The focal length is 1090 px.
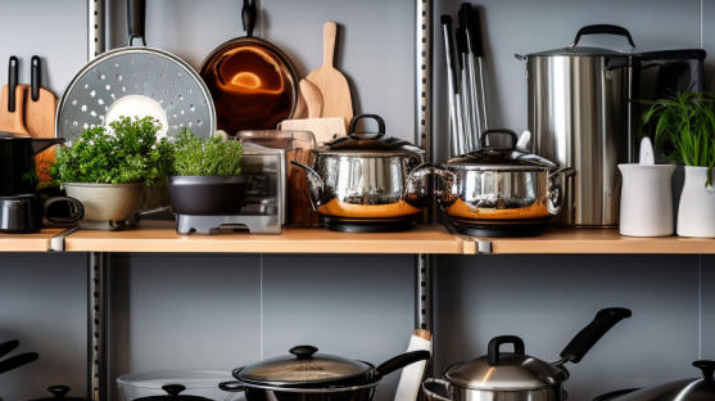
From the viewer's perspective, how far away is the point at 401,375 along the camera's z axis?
2.43m

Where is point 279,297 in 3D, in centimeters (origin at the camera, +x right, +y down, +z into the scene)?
(-18, 23, 254)

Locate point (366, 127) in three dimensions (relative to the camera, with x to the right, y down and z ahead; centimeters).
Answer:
(2, -17, 251)

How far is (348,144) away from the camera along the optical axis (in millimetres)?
2231

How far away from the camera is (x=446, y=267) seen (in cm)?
254

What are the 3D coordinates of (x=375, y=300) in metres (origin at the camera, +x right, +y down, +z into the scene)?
(0.04, 0.23, 2.54)

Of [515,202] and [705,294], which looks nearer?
[515,202]

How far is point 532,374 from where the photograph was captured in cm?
207

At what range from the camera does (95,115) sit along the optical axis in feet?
8.01

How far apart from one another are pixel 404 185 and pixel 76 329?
2.91 ft

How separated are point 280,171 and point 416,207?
29 cm

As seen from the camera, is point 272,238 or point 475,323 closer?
point 272,238

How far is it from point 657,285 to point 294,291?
840 mm

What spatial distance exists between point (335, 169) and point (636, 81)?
682 mm

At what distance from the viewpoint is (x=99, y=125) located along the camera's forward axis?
242 cm

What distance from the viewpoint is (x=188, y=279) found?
8.31ft

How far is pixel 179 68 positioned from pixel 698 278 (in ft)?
4.22

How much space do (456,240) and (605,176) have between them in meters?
0.42

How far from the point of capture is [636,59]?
2332 millimetres

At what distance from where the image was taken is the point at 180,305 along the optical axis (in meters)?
2.54
